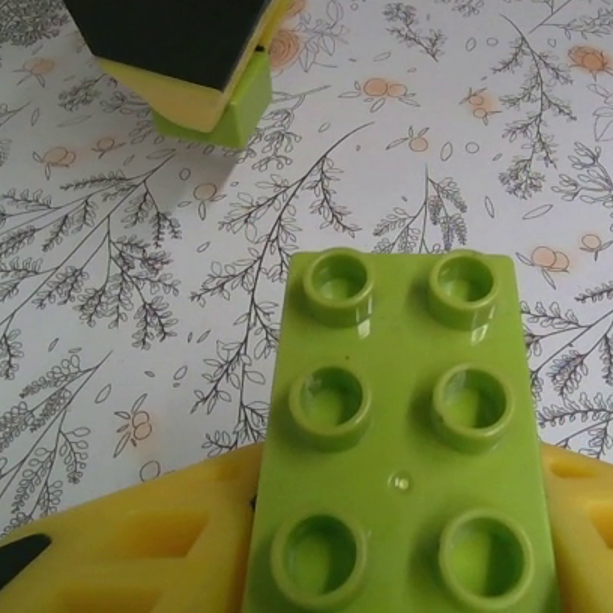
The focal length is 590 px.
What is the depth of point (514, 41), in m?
0.295
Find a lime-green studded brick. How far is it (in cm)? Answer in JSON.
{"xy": [401, 502], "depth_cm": 6.2}
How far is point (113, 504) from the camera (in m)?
0.070
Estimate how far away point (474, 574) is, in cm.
5.9
